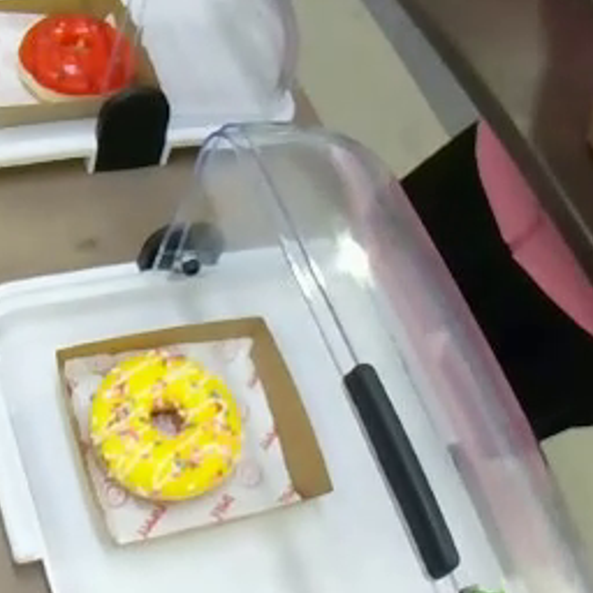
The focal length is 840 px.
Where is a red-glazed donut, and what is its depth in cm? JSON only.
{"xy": [72, 54], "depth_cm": 63.1}
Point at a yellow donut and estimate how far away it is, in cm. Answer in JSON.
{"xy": [154, 464], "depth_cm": 48.3}
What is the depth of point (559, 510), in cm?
37.6
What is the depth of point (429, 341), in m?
0.38
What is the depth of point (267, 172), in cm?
40.8
